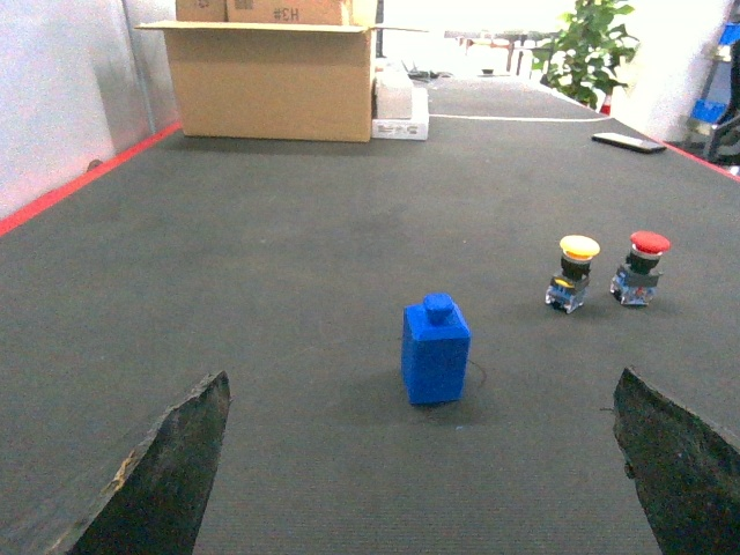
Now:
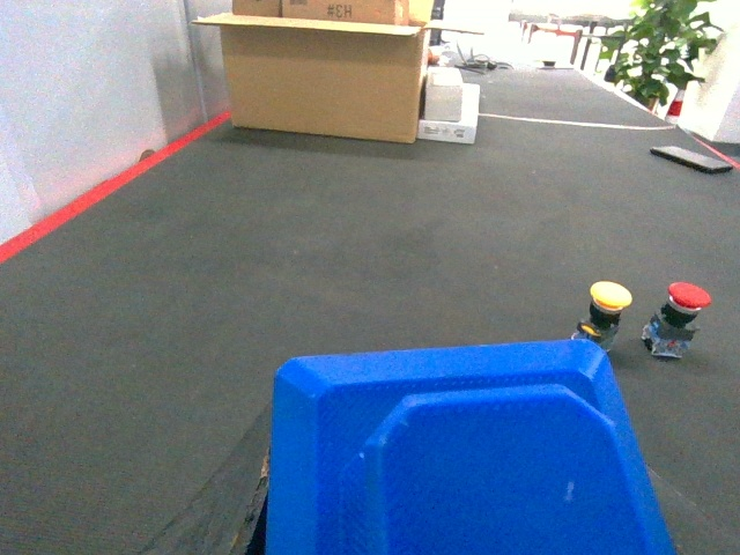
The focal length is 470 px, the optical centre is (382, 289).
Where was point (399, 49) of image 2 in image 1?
[349, 48]
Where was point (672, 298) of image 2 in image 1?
[635, 246]
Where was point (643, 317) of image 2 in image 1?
[609, 272]
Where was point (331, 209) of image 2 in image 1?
[294, 203]
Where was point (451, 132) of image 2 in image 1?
[404, 129]
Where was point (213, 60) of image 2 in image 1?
[158, 70]
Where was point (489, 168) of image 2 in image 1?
[445, 159]
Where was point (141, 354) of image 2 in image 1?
[109, 345]
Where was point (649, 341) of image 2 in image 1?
[617, 293]
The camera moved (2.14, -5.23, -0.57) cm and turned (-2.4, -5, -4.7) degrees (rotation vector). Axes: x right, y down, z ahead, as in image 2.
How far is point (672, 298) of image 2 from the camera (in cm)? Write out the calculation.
In image 1: (635, 246)
Lens distortion: small
Without the rotation = (635, 246) rotated by (2.4, 5, 4.7) degrees = (696, 247)
Parallax in y = 247 - 298 = -51 px
Pixels from centre = 247 - 289 = -42 px
Depth = (focal length * move down - pixels from centre * move ahead) / parallax = (470 * (-5.23) - (-42) * (-0.57)) / (-51) = (-2458.1 - 23.94) / (-51) = -2482.04 / (-51) = 48.7 cm
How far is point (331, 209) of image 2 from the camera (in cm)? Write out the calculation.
In image 1: (294, 203)
Lens distortion: small
Without the rotation = (294, 203) rotated by (2.4, 5, 4.7) degrees = (343, 178)
Parallax in y = 178 - 209 = -31 px
Pixels from centre = 178 - 289 = -111 px
Depth = (focal length * move down - pixels from centre * move ahead) / parallax = (470 * (-5.23) - (-111) * (-0.57)) / (-31) = (-2458.1 - 63.27) / (-31) = -2521.37 / (-31) = 81.3 cm
